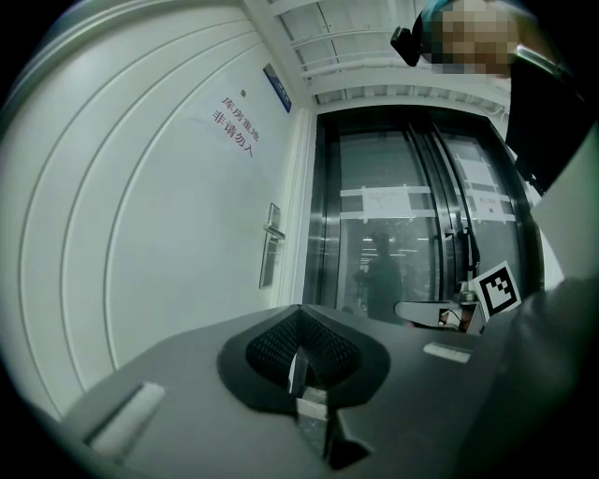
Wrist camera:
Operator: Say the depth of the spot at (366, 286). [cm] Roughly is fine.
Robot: approx. 80 cm
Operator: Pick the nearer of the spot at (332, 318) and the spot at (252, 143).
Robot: the spot at (332, 318)
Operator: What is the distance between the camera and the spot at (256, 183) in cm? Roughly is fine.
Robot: approx. 46 cm
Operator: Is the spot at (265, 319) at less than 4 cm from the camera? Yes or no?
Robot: no
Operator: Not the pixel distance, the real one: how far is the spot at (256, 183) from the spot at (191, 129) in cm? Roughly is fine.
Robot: approx. 26 cm
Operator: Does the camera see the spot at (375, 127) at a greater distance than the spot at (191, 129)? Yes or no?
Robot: yes
